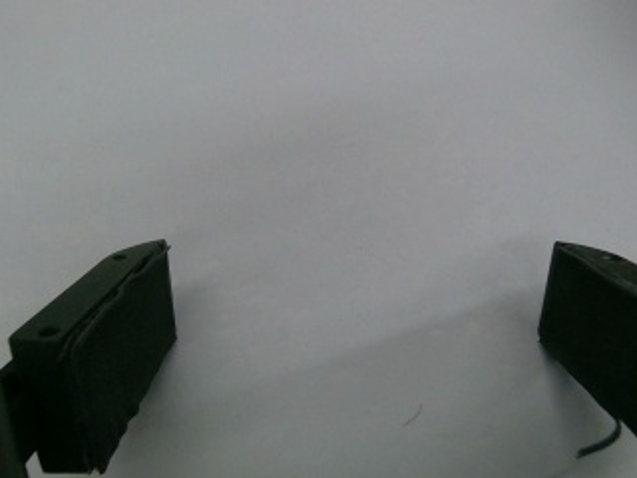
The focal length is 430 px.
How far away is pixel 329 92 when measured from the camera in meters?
0.13

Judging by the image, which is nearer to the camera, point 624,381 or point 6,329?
point 624,381

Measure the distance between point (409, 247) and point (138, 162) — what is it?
78 mm

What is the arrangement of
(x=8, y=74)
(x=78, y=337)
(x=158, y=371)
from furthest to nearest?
(x=8, y=74)
(x=158, y=371)
(x=78, y=337)

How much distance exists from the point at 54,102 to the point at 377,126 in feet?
0.32

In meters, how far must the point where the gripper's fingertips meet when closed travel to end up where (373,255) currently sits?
0.007

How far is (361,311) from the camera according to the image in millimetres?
103

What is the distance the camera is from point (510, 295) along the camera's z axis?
0.342 feet

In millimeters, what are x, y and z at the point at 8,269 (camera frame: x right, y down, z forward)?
(-79, 8, 109)

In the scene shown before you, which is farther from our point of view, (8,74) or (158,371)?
(8,74)

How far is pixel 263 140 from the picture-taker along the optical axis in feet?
0.41

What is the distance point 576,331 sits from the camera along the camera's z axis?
0.08 m

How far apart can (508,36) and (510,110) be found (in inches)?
1.24

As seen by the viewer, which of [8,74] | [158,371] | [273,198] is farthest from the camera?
[8,74]

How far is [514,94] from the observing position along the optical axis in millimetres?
130

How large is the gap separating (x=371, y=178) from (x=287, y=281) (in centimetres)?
3.7

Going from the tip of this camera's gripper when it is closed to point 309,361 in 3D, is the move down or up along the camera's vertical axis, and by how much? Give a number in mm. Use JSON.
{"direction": "down", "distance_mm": 20}

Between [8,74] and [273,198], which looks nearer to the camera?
[273,198]

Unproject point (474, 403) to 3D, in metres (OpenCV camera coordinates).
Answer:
(0.034, 0.036, 0.094)

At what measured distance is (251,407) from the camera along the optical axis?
0.10 meters

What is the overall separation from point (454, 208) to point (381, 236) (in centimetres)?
2.1

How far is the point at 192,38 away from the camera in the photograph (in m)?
0.14

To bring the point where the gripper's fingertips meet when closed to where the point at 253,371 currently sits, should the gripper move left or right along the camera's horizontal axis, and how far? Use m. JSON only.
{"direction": "left", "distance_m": 0.024}

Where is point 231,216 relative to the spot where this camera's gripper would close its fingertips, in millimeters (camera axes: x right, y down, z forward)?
(-32, -14, 0)

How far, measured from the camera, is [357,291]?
105mm

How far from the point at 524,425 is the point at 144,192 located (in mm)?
109

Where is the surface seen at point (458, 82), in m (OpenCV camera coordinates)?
(0.043, -0.048, 0.132)
